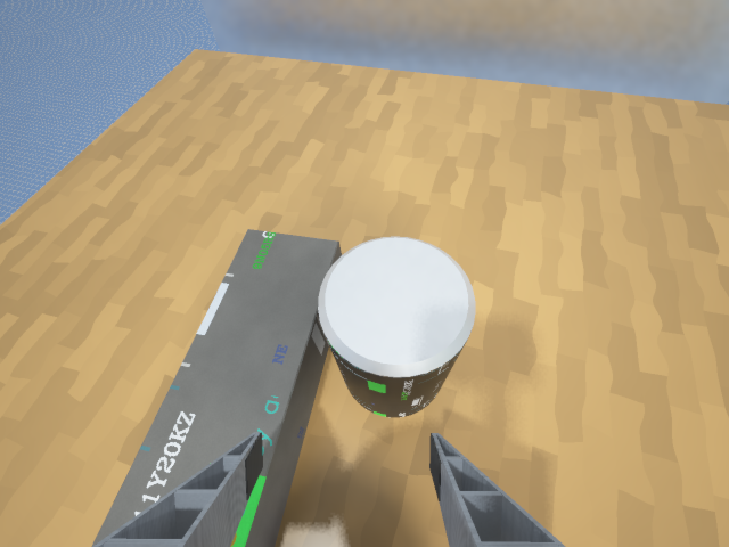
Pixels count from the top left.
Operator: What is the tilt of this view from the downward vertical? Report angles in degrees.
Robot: about 32 deg
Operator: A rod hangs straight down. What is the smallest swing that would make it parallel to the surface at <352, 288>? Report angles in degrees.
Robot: about 90 deg
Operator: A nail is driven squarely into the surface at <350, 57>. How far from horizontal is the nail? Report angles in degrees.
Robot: about 0 deg
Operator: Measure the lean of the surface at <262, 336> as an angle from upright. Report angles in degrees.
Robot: about 90 deg
